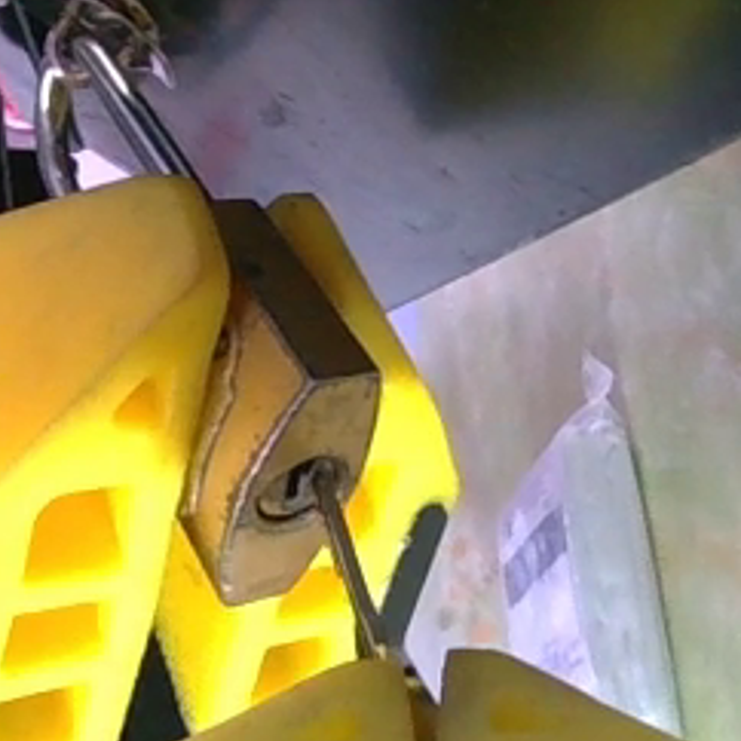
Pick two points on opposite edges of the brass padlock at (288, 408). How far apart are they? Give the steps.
Real span: about 1.5 cm
Edges: (205, 400), (376, 417)
Span in the image = sqrt((376 - 205)^2 + (417 - 400)^2) = 172 px
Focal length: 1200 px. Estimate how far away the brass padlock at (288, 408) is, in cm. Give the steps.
Distance from the camera = focal length * real span / span in the image = 1200 * 1.5 / 172 = 10.5 cm
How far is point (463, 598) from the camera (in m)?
0.53
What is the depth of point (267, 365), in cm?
10.2
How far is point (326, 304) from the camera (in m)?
0.11
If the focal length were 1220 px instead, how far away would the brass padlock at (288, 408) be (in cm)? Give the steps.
Distance from the camera = focal length * real span / span in the image = 1220 * 1.5 / 172 = 10.6 cm
